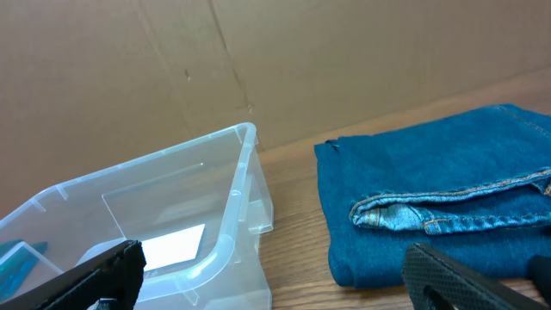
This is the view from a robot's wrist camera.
I need the distance from the fingertips to the container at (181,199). (Unit: centimeters) 40.0
By how much should the gripper move forward to bring its tips level with the jeans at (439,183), in centimeters? 18.2
To grab the jeans, do I steer left or right? right
